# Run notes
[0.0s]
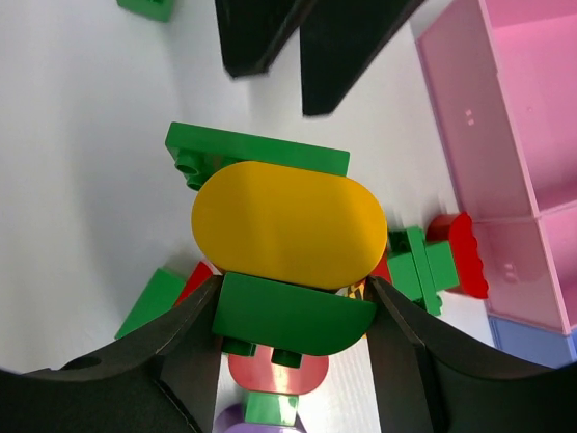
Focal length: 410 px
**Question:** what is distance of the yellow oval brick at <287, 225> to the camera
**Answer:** 0.126 m

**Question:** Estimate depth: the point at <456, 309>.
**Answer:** 0.306 m

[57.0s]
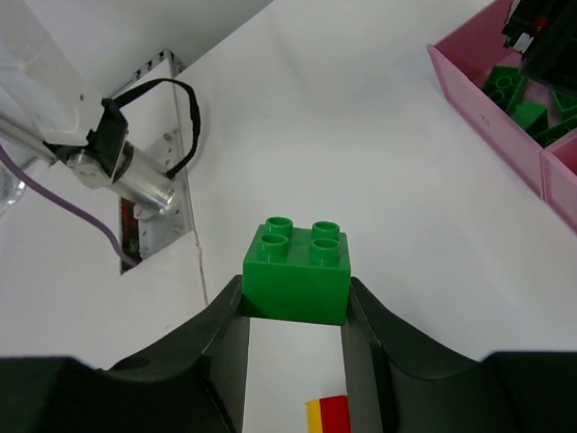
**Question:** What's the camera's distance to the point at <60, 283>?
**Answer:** 0.624 m

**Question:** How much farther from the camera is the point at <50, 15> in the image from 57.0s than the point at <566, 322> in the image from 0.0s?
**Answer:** 0.466 m

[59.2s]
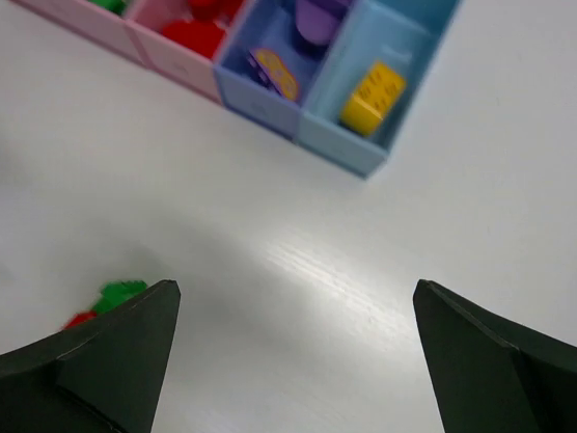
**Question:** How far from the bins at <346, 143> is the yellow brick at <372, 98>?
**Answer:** 0.056 m

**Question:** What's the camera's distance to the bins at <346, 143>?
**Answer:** 0.318 m

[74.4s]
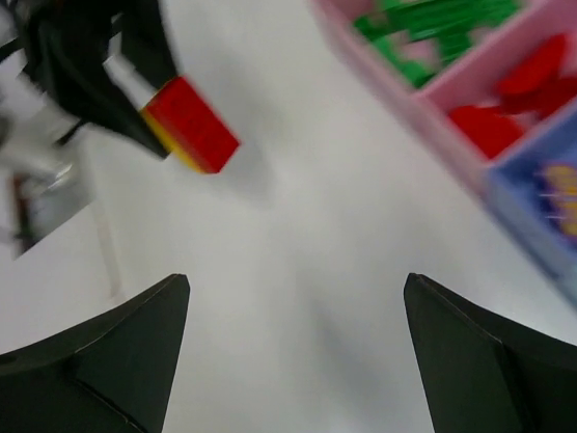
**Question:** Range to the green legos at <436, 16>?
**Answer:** 0.358 m

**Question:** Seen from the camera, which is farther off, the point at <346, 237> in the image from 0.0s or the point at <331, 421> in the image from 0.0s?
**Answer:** the point at <331, 421> in the image from 0.0s

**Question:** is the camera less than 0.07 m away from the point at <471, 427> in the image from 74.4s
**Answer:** no

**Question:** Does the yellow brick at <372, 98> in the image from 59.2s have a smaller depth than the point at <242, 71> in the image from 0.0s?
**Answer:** no

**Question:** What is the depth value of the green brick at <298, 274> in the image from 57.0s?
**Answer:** 0.122 m

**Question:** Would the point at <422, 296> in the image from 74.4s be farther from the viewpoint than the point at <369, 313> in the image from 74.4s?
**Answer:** no

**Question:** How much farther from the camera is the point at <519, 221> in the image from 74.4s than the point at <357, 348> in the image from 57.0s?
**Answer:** 0.160 m

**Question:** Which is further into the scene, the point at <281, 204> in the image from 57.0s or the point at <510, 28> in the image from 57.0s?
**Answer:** the point at <281, 204> in the image from 57.0s

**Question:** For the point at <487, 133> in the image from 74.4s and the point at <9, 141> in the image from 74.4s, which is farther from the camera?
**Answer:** the point at <9, 141> in the image from 74.4s

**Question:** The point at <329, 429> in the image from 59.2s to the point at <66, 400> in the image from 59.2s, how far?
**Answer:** 0.314 m

